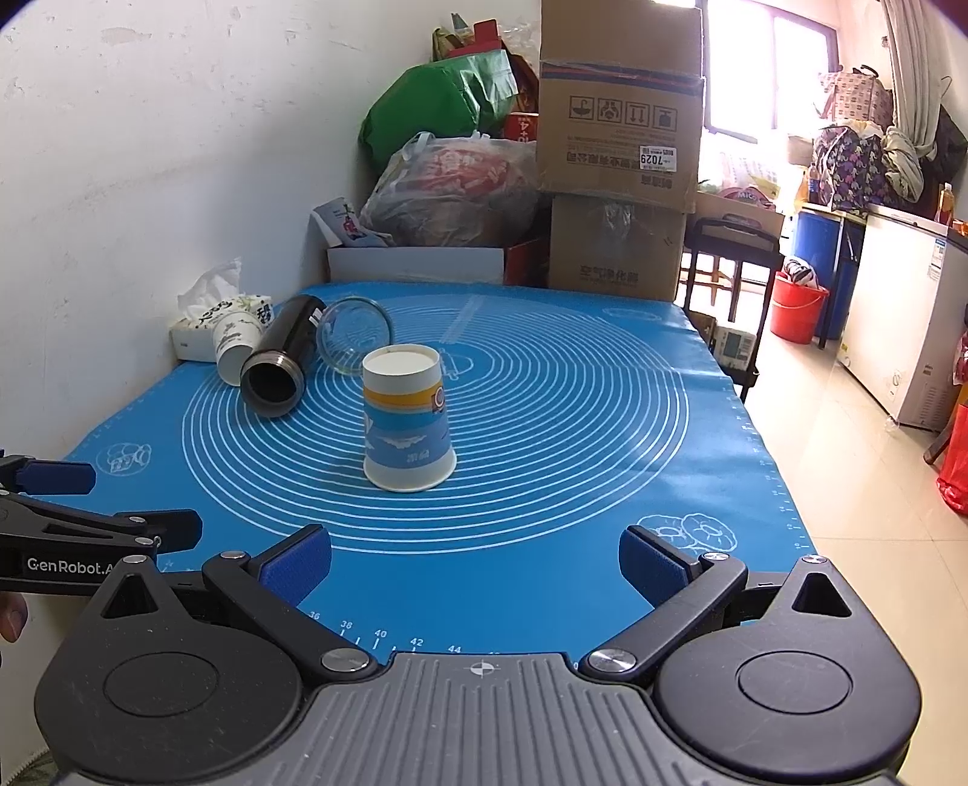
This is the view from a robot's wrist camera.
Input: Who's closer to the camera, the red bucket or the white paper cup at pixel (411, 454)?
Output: The white paper cup.
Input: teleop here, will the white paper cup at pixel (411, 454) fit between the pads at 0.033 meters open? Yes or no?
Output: No.
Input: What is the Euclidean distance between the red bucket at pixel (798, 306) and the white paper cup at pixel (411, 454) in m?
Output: About 2.275 meters.
